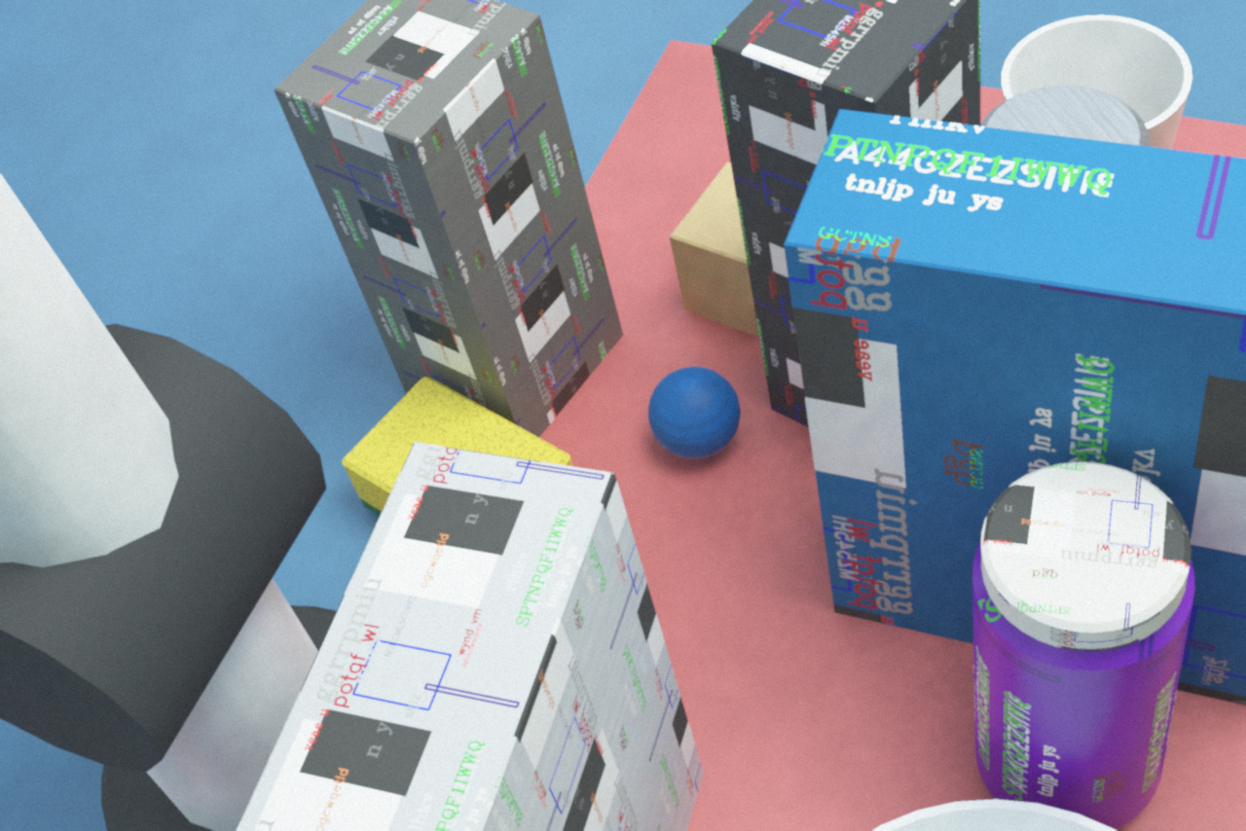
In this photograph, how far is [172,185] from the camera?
908 mm

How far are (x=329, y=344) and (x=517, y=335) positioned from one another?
0.473ft

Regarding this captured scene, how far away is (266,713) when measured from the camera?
57.8 cm

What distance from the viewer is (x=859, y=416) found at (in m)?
0.565

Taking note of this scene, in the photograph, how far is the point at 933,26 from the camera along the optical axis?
0.567 meters

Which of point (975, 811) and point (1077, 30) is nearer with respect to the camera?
point (975, 811)

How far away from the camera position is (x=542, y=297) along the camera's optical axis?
715 mm

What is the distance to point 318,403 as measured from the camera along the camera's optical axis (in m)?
0.794

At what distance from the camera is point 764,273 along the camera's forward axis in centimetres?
66.7

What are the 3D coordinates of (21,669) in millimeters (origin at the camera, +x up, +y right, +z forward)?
(-75, -176, 495)

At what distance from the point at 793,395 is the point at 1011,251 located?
0.780 feet

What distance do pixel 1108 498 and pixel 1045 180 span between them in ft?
0.325

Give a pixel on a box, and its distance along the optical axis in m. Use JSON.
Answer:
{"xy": [458, 199], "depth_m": 0.641}

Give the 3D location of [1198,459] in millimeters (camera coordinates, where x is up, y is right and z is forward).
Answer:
(-14, 177, 520)

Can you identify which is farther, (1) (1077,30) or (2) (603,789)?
(1) (1077,30)

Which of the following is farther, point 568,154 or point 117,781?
point 568,154

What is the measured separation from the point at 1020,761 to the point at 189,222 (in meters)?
0.530

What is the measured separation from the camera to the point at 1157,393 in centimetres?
50.3
